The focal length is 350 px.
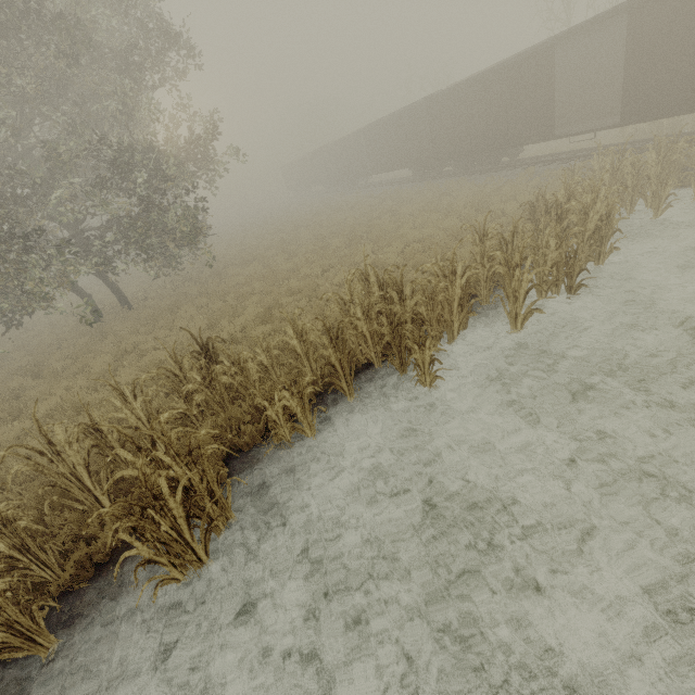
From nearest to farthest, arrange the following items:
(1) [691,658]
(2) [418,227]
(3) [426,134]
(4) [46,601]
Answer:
(1) [691,658], (4) [46,601], (2) [418,227], (3) [426,134]

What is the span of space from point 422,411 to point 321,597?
3014 mm

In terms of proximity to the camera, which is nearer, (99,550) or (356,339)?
(99,550)

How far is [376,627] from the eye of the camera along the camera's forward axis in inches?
137

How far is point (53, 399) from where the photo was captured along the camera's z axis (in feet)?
29.6

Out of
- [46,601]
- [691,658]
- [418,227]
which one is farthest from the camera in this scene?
[418,227]

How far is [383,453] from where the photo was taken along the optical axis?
525cm

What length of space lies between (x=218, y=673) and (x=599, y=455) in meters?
4.95

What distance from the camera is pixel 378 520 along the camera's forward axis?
4.40 meters

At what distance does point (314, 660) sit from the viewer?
3.35 metres

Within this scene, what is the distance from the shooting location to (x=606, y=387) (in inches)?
207

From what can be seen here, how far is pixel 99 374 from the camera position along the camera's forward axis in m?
9.80

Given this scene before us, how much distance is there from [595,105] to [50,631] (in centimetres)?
2490

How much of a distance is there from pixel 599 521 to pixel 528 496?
707 mm

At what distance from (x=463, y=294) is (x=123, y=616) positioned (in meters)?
6.85

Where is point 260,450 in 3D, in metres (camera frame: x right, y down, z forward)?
(-1.48, 1.73, 5.87)

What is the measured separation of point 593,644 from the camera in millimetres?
2996

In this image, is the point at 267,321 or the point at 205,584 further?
the point at 267,321

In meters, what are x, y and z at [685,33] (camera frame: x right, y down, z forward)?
(10.56, -9.81, 10.84)

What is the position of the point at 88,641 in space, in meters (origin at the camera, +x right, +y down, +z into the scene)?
(-2.94, 3.34, 3.95)

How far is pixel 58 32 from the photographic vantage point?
928 centimetres

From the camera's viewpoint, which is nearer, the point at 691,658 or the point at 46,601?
the point at 691,658
